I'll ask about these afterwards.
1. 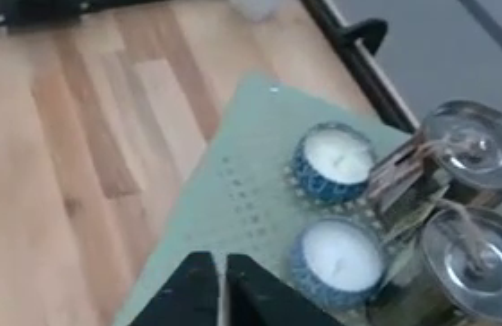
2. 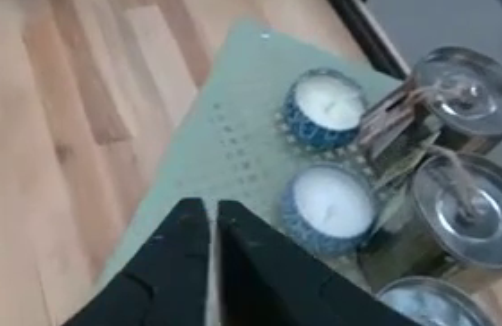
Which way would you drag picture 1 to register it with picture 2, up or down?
up
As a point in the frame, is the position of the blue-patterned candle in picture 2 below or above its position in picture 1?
above
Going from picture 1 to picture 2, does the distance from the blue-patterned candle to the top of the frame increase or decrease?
decrease
